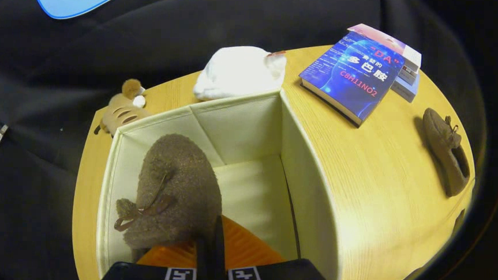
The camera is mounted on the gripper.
In camera coordinates, the blue book at column 349, row 80 has a depth of 13.6 inches.
The small brown plush toy at column 123, row 109 lies at roughly 14.7 inches from the camera.
From the lens, the white plush at column 239, row 72 is about 11.7 inches away.
The straight-line distance between the small brown plush toy at column 123, row 109 and the blue book at column 349, row 80 is 20.4 inches.
The camera sees the surface at column 197, row 63 at a depth of 20.7 inches.
Measured in 3D, the distance from the surface at column 69, row 151 to the white plush at column 239, row 72 is 32.6 inches.
The surface at column 69, row 151 sits deeper in the scene than the surface at column 296, row 247, by 12.9 inches.
